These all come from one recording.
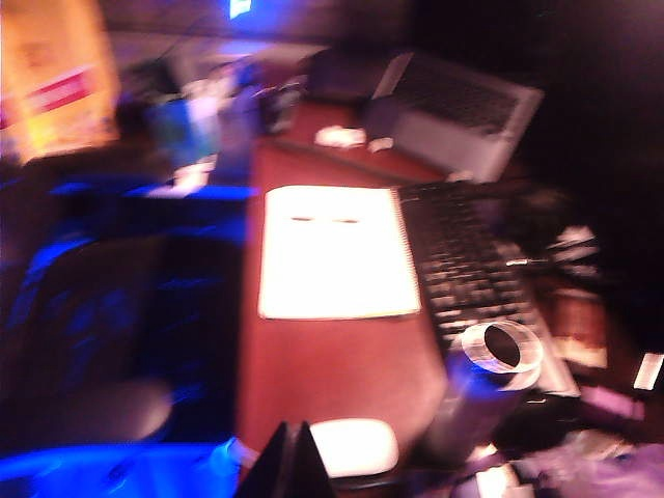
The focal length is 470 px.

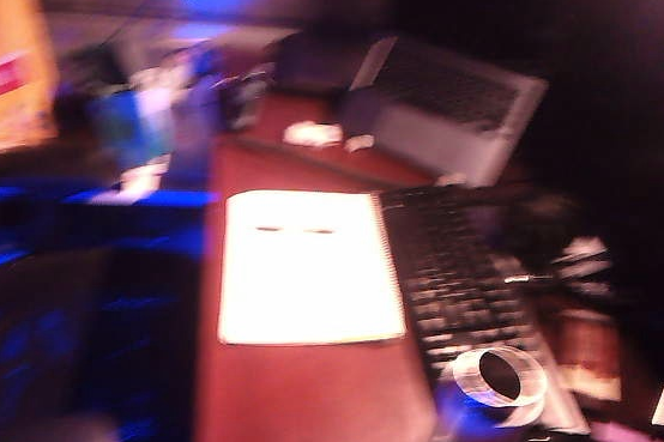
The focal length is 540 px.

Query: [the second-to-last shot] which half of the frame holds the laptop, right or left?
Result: Right
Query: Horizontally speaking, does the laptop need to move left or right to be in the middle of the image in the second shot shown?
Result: Left
